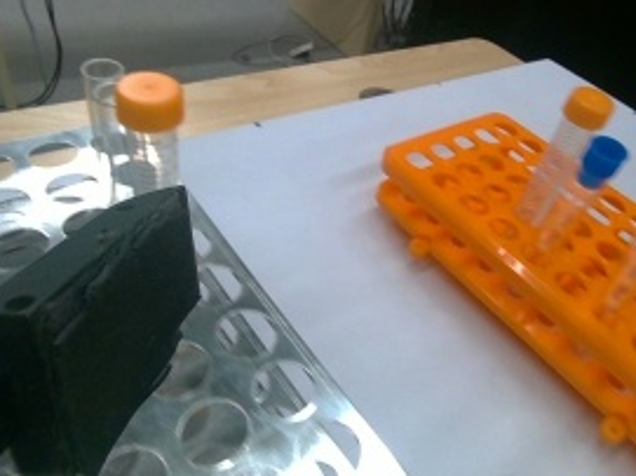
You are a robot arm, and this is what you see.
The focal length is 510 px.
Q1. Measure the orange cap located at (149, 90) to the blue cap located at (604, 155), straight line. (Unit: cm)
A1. 17.2 centimeters

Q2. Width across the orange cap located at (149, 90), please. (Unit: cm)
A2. 2.0 centimeters

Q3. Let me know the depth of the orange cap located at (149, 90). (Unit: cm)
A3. 16.6 centimeters

